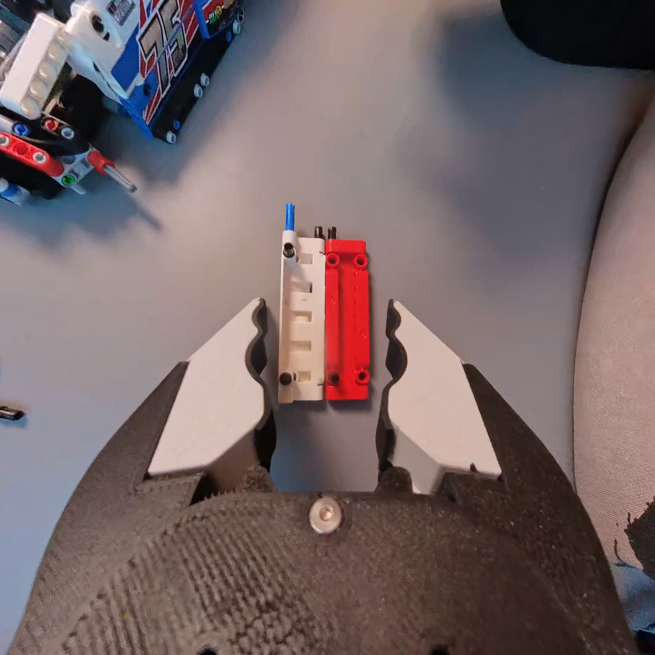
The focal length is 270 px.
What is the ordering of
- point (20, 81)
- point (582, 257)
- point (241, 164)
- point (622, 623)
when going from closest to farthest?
point (622, 623) < point (20, 81) < point (241, 164) < point (582, 257)

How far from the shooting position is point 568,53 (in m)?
0.19

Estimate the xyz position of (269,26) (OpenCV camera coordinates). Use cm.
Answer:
(-3.6, -18.6, 16.9)

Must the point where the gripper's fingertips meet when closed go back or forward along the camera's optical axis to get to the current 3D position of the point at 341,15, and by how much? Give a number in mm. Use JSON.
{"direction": "forward", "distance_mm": 24}

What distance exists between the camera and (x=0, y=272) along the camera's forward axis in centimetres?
13.7

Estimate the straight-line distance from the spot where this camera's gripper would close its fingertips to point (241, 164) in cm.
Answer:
9.5

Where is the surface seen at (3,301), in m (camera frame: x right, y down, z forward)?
(-0.161, -0.013, 0.136)

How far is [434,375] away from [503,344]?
0.371ft

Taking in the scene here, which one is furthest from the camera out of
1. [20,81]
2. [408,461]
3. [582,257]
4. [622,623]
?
[582,257]

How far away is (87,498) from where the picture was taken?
0.183 ft

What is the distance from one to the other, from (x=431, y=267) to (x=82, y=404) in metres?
0.20

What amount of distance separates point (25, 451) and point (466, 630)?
0.19 meters

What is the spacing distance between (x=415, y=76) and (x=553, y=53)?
104 mm

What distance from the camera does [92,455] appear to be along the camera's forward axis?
5.34 inches

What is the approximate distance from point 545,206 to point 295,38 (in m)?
0.19

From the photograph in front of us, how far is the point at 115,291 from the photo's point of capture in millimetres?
144

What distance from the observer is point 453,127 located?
0.18 metres

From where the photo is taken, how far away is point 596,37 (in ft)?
0.61

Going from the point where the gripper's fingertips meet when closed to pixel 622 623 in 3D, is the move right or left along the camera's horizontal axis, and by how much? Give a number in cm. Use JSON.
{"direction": "right", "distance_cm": 4.5}

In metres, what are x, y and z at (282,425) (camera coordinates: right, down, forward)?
(-0.024, 0.053, 0.149)

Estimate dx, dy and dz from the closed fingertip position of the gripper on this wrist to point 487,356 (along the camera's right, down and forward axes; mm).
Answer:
(98, 32, 16)

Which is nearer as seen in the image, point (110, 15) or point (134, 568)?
point (134, 568)

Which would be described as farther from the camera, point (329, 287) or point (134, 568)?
point (329, 287)

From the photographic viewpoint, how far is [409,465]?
2.69 inches

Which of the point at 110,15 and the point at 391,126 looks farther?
the point at 391,126

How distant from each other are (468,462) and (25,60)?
0.669ft

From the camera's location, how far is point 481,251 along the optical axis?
0.17m
